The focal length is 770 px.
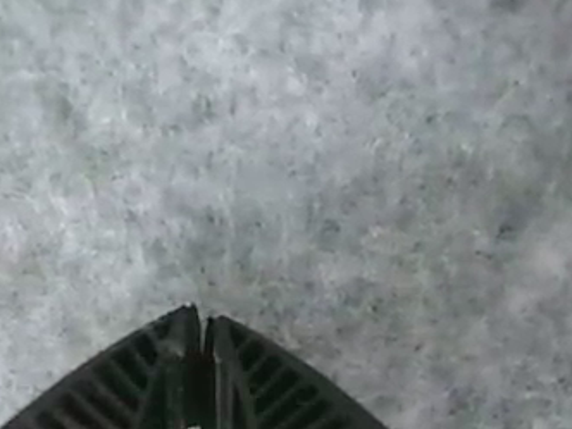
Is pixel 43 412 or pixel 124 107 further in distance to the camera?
pixel 124 107

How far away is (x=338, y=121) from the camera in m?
0.12

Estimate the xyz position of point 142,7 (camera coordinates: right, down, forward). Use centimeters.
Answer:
(-2.3, -3.2, 12.1)

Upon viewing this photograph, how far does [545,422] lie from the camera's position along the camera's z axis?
130mm

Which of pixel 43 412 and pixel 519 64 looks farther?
pixel 519 64

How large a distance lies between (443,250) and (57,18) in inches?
2.82

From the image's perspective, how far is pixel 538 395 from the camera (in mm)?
129

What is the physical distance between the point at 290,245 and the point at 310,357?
0.02 metres

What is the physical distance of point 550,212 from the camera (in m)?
0.13

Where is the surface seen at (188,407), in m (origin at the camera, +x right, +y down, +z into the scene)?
(-0.014, 0.028, 0.110)

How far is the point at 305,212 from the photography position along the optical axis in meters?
0.12

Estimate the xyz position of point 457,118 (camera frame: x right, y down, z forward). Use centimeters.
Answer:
(2.7, -1.5, 12.5)

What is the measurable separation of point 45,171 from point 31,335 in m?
0.03

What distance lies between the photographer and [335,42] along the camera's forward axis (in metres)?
0.12

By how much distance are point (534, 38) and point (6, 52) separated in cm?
8.3

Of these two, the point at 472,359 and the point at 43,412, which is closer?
the point at 43,412

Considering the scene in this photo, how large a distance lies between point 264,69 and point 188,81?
0.040 feet

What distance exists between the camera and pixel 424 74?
0.12m

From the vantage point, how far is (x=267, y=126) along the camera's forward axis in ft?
0.41

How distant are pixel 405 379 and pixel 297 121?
0.150 feet

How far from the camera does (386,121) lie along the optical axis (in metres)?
0.12
